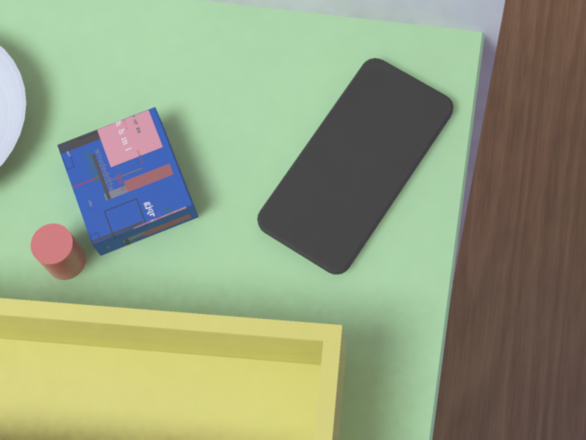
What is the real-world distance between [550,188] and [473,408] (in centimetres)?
30.2

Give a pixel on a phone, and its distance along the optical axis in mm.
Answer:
(355, 166), 836 mm

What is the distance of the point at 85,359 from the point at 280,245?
0.501ft

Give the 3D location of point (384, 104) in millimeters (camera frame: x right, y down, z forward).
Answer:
(64, -81, 850)

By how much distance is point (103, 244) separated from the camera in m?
0.82

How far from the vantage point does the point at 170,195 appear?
0.82 m

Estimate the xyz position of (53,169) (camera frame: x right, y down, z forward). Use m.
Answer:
(-0.171, -0.036, 0.861)

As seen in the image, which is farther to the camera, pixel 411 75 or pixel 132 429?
pixel 411 75

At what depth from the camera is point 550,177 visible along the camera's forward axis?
5.067 ft

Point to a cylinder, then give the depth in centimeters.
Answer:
[58,251], 80.0 centimeters

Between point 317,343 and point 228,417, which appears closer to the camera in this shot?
point 317,343

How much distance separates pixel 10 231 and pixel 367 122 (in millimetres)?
262

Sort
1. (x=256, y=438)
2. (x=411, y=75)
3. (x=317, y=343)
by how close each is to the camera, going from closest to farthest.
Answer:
(x=317, y=343)
(x=256, y=438)
(x=411, y=75)

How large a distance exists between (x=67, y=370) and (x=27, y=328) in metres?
0.05

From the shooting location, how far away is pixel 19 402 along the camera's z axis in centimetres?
80.5

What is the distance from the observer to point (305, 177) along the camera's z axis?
2.743ft

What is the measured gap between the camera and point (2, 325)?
30.73 inches

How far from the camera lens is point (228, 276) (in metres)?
0.83

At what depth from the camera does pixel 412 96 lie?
2.789ft
